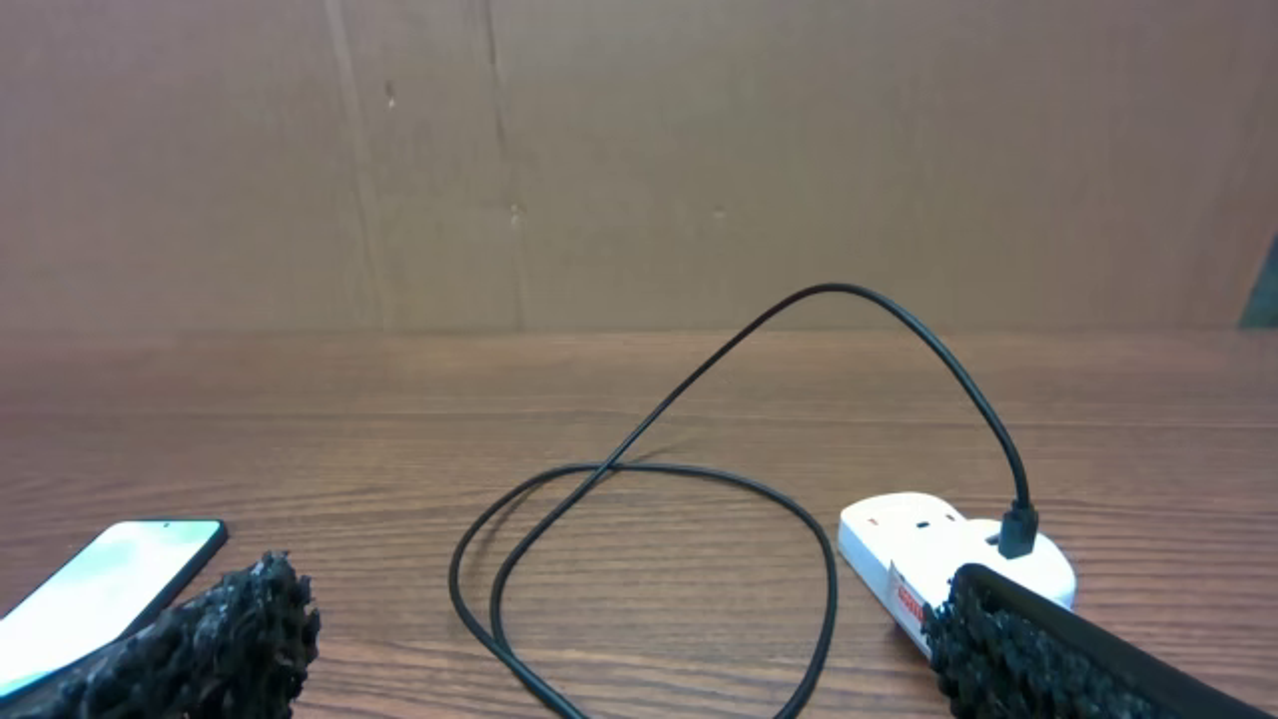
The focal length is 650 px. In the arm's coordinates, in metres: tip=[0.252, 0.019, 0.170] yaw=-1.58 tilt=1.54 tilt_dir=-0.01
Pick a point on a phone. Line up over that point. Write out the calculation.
Phone: at (100, 600)
Going straight down, the gripper lands: below the picture
Error right in the picture ≈ -0.288 m
Error up in the picture ≈ 0.172 m
Picture right, in the arm's axes = (cos(yaw), sin(yaw)) = (cos(-1.58), sin(-1.58)) = (-0.009, -1.000)
Picture up, in the arm's axes = (-sin(yaw), cos(yaw)) = (1.000, -0.009)
Move = error right × picture right + error up × picture up = -0.288 × (-0.009, -1.000) + 0.172 × (1.000, -0.009) = (0.175, 0.286) m
Goal = tip + move = (0.252, 0.019) + (0.175, 0.286) = (0.427, 0.305) m
Distance to move = √(0.175² + 0.286²) = 0.335 m
Lined up before moving (within 0.02 m)? 0.335 ≥ 0.02, so no
